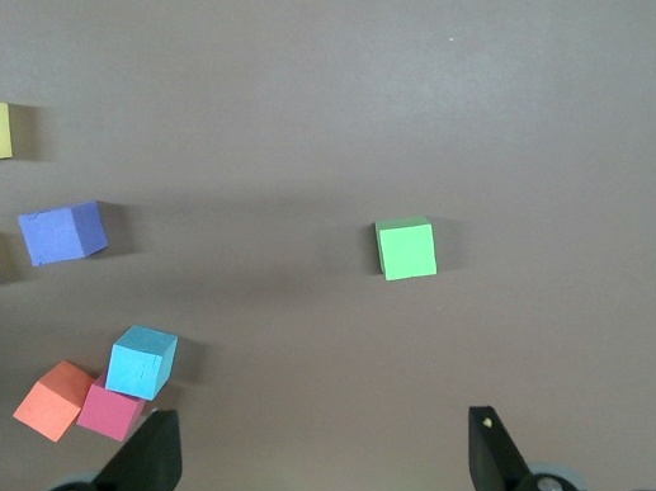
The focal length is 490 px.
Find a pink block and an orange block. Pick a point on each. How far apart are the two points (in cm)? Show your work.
Pink block: at (111, 411), depth ≈ 59.8 cm
Orange block: at (48, 410), depth ≈ 59.4 cm
Offset in the image plane ≈ 7.5 cm
Depth offset = 59.8 − 59.4 = 0.4 cm
Distance = √(offset in the image plane² + depth offset²) = √(7.5² + 0.4²) = 7.5 cm
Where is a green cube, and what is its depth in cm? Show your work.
Location: (404, 239)
Opposite edges: (380, 251), (434, 244)
Span in the image = √((434 − 380)² + (251 − 244)²) = 54 px
Real span ≈ 6.2 cm
Distance from the camera = focal length × real span / span in the image = 490 × 6.2 / 54 = 56.3 cm
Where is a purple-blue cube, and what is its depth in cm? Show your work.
Location: (66, 232)
Opposite edges: (57, 207), (69, 259)
Span in the image = √((69 − 57)² + (259 − 207)²) = 53 px
Real span ≈ 5.9 cm
Distance from the camera = focal length × real span / span in the image = 490 × 5.9 / 53 = 54.5 cm
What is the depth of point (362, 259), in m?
0.619
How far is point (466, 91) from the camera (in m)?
0.576
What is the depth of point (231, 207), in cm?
60.3
